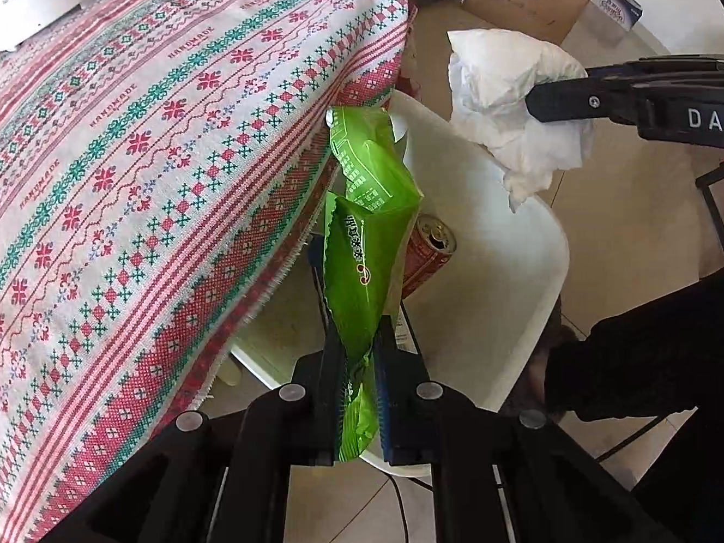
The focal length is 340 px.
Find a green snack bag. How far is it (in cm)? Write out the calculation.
Pixel: (368, 225)
Opposite edges: (324, 282), (401, 285)
Size in pixels = sqrt((401 - 324)^2 + (285 - 282)^2) = 77 px
True size: about 2.8 cm
Distance = focal length * true size / size in pixels = 340 * 2.8 / 77 = 12.4 cm
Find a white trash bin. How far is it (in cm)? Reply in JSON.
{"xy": [501, 261], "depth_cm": 29.1}
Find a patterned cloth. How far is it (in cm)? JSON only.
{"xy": [132, 170], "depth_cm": 15.0}
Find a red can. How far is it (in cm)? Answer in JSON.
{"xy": [432, 240], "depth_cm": 32.0}
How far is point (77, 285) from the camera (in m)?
0.124
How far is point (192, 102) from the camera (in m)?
0.170
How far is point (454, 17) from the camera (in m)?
0.836
